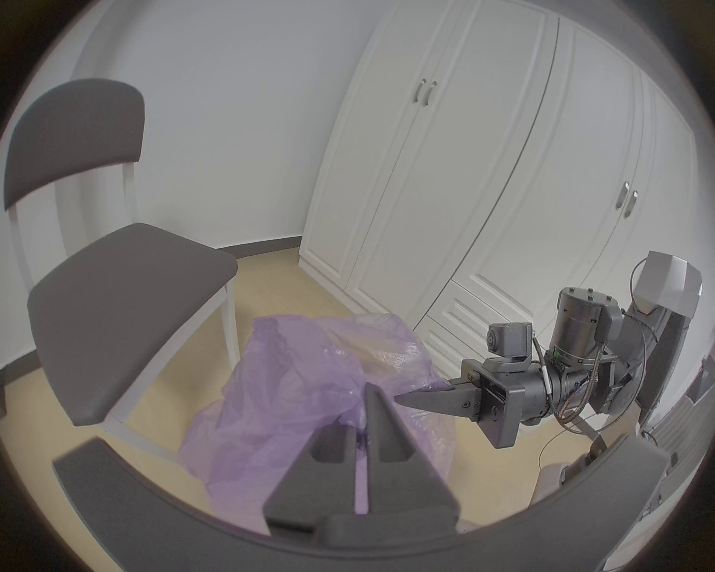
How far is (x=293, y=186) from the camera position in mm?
1050

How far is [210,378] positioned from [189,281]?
44.1 centimetres

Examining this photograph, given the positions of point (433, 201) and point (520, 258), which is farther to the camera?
point (433, 201)

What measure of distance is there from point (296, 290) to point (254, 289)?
8.74 inches

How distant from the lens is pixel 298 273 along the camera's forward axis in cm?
114.3

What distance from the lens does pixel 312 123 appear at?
850 mm

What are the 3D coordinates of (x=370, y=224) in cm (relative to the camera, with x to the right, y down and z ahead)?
(5.9, -27.3, 81.4)

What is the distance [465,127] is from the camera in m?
0.483

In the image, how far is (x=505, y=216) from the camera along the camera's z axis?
0.510 meters

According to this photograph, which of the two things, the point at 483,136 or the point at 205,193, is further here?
the point at 205,193

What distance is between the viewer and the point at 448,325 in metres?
0.727

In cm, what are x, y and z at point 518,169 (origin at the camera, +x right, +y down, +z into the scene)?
(51.2, -37.1, 43.6)

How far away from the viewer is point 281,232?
119.7 cm

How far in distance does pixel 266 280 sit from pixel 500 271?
106.8 cm

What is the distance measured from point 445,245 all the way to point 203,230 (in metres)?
1.098

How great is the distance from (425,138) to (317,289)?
89.1 centimetres

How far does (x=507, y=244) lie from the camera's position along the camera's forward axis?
1.741 ft

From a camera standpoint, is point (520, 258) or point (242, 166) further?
point (242, 166)

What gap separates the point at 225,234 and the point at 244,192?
9.62 inches

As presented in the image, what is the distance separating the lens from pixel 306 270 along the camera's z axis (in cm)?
117.8

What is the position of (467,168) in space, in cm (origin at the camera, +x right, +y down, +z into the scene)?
(37.2, -40.0, 53.4)
